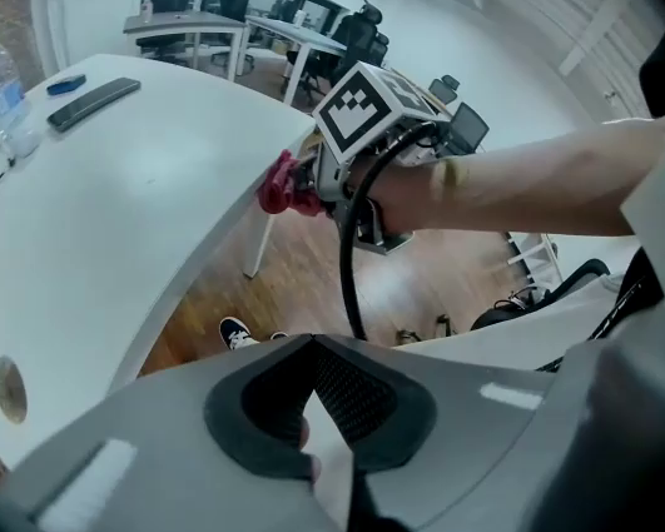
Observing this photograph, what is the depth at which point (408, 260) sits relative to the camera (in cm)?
141.3

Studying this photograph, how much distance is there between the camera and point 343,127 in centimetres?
13.0

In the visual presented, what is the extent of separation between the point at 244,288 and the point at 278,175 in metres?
0.725

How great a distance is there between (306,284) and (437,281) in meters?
1.130

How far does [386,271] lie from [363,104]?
3.973ft

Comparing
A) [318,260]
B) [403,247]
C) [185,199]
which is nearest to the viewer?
[185,199]

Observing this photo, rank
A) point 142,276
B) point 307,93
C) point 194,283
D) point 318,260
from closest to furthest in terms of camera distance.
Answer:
point 142,276
point 194,283
point 318,260
point 307,93

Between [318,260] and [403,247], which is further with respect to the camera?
[403,247]

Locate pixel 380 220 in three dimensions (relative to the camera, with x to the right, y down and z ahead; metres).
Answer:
(0.048, -0.045, 0.186)

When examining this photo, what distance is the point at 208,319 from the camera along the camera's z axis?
713 millimetres

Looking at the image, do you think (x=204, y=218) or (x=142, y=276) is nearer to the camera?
(x=142, y=276)

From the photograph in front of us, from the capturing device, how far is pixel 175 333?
0.631 m

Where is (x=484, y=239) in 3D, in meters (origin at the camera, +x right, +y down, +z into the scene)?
(2.168, -0.319, 2.363)

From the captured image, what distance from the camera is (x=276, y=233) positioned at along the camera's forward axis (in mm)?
999

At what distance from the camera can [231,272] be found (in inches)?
32.44

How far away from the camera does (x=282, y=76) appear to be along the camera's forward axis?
1808 millimetres

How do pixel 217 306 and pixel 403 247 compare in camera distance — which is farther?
pixel 403 247

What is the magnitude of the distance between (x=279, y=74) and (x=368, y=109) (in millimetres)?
3155

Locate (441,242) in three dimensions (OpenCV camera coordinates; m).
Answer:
(1.064, -0.212, 1.743)

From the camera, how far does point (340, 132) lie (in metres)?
0.134

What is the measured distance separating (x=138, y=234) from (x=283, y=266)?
824 millimetres

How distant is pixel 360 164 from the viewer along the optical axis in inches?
6.50

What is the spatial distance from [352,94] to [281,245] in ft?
3.020
